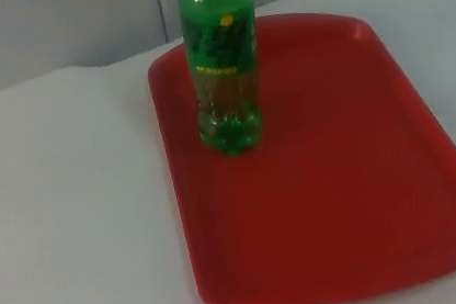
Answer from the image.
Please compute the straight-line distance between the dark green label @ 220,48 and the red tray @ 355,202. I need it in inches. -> Approximately 7.0 inches
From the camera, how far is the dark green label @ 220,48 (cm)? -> Approximately 55.0 centimeters
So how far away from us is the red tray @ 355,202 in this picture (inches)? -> Approximately 23.2 inches
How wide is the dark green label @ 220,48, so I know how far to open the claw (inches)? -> Approximately 2.3 inches
